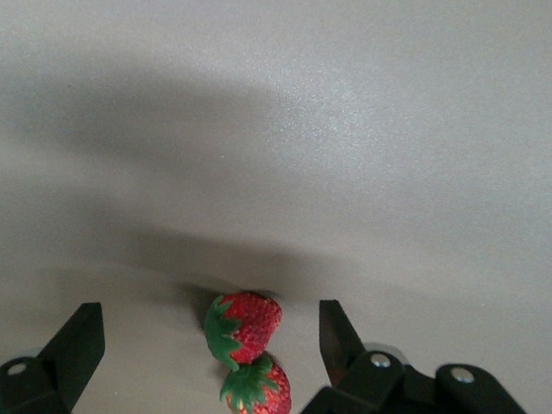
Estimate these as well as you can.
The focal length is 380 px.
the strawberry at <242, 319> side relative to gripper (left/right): Right.
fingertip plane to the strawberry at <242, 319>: 1cm.
